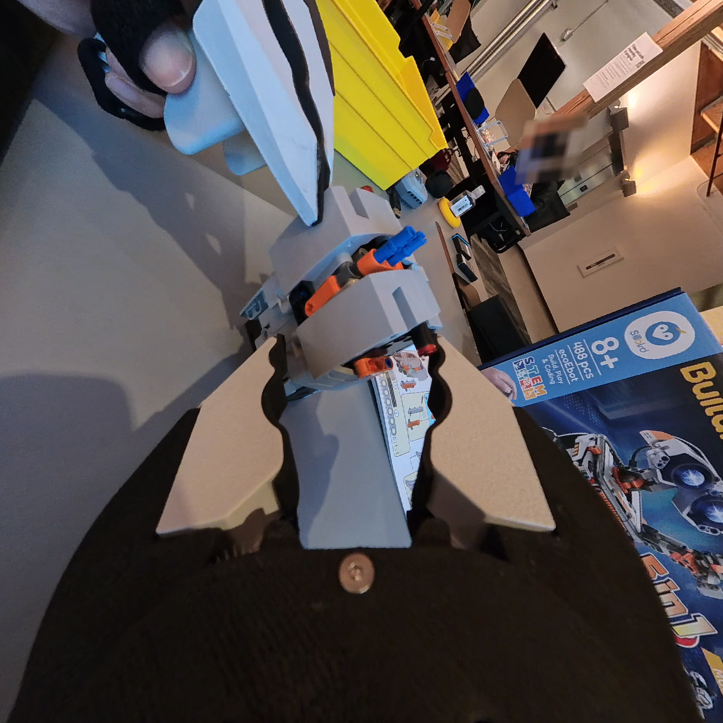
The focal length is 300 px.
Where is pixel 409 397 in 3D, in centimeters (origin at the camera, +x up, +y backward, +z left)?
(-3.4, -28.5, -4.5)

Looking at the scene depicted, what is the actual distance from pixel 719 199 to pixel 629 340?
728.9 centimetres

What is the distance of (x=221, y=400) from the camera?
0.093m

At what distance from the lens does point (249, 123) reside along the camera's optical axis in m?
0.102

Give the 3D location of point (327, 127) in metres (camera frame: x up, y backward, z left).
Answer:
(0.095, -0.123, 0.014)

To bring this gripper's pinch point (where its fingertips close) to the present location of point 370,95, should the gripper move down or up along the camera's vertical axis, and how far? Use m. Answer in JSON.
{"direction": "up", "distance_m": 0.276}

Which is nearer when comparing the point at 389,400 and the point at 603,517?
the point at 603,517

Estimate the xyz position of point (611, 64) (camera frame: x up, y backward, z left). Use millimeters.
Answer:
(2429, -2481, -2044)

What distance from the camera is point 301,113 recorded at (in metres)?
0.106

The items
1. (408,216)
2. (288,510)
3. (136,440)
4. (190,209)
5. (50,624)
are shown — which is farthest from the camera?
(408,216)

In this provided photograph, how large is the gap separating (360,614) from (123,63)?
0.181 m

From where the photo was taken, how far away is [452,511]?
6.8 centimetres

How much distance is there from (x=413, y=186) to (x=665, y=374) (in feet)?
1.296

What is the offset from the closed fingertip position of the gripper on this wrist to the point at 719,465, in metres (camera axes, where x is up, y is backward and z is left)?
(-0.093, -0.082, -0.279)

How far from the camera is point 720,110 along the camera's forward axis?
4.319m

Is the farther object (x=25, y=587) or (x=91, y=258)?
(x=91, y=258)

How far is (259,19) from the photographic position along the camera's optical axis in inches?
3.83

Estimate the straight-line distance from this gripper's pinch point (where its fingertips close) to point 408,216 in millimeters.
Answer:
417

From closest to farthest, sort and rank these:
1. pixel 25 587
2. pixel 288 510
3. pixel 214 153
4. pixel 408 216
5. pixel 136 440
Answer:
1. pixel 288 510
2. pixel 25 587
3. pixel 136 440
4. pixel 214 153
5. pixel 408 216

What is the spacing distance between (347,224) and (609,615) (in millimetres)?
118

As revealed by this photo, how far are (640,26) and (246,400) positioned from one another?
6.959 meters

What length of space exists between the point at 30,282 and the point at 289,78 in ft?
0.438

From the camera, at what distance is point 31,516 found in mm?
105

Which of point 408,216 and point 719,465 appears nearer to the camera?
point 719,465

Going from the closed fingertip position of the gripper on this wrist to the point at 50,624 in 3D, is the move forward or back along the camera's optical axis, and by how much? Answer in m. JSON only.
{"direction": "back", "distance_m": 0.105}

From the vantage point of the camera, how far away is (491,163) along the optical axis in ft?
6.945

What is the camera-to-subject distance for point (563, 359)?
1.073ft
